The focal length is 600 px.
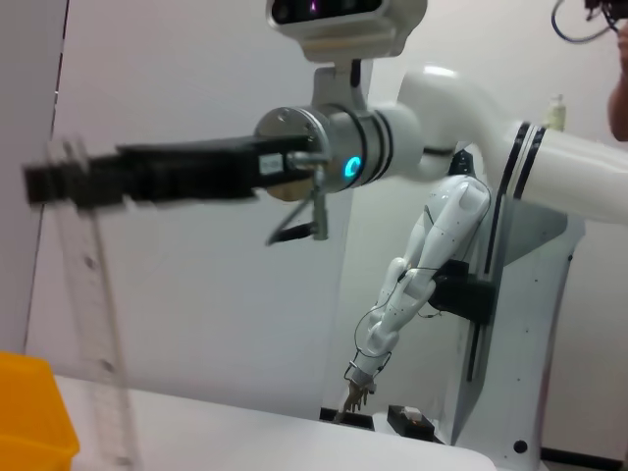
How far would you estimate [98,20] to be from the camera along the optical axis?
0.782m

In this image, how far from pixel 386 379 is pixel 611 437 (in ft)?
3.509

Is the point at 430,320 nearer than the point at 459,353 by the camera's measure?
No

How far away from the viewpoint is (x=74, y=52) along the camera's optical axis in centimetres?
78.4

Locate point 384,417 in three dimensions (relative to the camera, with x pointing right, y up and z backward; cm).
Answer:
(29.7, -69.4, -232.4)

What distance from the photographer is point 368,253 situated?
258.4 cm

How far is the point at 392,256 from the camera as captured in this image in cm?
258.7

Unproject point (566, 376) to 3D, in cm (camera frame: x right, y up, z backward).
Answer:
(114.1, -60.8, -265.7)

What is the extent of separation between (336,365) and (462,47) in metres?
1.459

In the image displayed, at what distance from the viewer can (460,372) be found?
2072 millimetres

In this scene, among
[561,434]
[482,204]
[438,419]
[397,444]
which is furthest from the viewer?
[561,434]

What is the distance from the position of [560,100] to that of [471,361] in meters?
0.922

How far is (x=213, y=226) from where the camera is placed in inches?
31.12

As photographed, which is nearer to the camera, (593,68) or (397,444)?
(397,444)

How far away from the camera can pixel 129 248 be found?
79.3cm

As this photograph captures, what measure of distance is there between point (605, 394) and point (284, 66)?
97.50 inches

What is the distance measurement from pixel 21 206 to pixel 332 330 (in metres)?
0.421

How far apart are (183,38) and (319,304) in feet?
1.279

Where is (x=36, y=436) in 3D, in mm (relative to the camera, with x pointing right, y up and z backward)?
(-202, -148, -451)

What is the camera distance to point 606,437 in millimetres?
2690

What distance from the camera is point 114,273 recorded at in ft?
2.610

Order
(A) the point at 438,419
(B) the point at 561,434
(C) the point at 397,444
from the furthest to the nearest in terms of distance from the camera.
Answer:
(B) the point at 561,434
(A) the point at 438,419
(C) the point at 397,444

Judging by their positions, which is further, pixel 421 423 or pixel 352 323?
pixel 352 323
